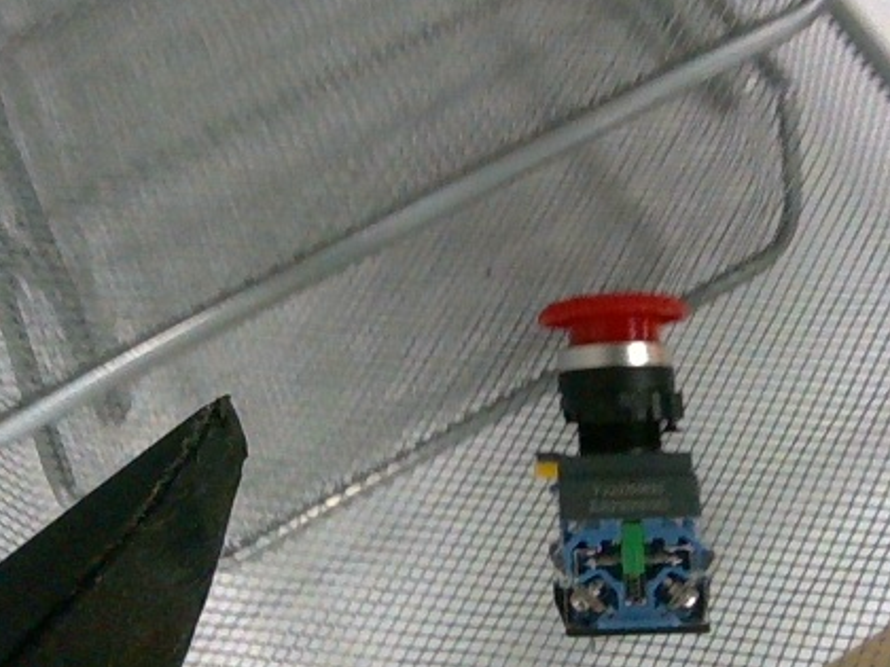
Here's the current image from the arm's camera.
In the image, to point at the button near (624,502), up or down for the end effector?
Down.

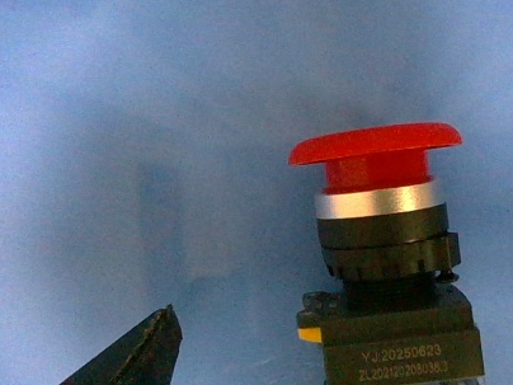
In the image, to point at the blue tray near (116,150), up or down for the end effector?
Up.

